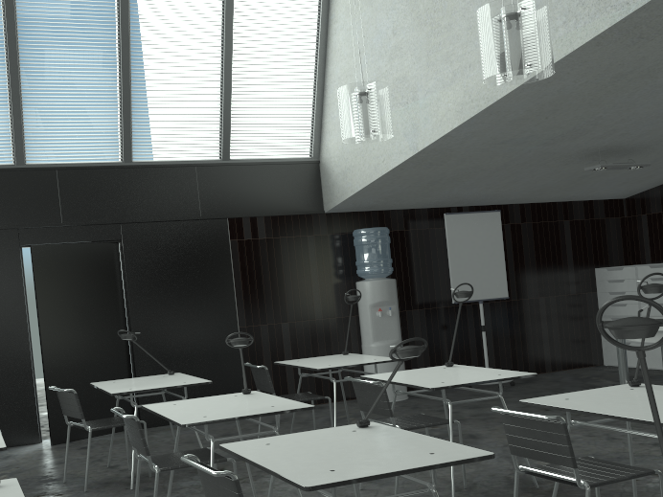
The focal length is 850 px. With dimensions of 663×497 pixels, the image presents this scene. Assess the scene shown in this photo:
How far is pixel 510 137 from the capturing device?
720cm

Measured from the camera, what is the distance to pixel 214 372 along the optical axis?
8.31 metres

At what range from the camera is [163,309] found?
26.7 ft

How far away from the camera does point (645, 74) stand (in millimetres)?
6161

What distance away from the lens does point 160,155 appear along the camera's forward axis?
8.26m

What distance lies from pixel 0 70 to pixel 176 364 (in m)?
3.13

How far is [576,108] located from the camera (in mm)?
6699

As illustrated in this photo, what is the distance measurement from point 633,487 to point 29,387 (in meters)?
5.42

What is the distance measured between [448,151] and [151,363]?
3.40 meters

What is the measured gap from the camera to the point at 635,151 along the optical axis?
27.4 feet

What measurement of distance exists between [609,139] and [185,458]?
233 inches

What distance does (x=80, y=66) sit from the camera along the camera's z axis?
25.3 ft

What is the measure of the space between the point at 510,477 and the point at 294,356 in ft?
12.5

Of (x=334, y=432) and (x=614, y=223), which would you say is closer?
(x=334, y=432)

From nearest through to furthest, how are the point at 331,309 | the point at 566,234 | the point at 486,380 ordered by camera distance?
the point at 486,380, the point at 331,309, the point at 566,234

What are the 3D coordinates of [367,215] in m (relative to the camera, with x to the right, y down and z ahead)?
(0.38, -0.34, 9.13)

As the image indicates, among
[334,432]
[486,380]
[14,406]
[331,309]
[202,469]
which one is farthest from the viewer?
[331,309]

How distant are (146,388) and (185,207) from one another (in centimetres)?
299

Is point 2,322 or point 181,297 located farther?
point 181,297

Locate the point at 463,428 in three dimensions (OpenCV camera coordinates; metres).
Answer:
(1.06, 1.45, 6.86)

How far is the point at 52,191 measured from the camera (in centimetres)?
776

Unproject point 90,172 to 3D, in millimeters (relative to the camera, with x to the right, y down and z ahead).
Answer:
(-2270, -714, 7932)

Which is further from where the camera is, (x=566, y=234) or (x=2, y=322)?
(x=566, y=234)
